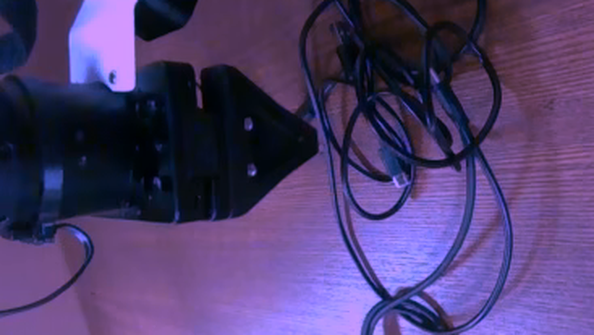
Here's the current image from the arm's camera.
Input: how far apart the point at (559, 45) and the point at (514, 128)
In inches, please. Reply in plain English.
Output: I get 1.6 in.
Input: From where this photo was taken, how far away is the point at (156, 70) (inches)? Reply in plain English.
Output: 8.6 in, roughly.
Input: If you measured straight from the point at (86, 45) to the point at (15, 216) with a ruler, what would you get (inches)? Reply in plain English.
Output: About 3.3 in, straight-line.
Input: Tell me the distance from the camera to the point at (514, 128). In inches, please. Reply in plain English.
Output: About 8.8 in.
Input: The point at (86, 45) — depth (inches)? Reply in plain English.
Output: Looks like 9.6 in.
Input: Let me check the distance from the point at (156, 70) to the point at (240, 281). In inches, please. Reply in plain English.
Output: 11.0 in
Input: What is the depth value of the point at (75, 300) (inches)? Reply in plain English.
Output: Estimated at 35.9 in.
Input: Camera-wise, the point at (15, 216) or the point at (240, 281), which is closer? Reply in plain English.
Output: The point at (15, 216) is the nearer one.
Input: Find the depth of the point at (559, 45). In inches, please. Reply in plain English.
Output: Around 7.8 in.
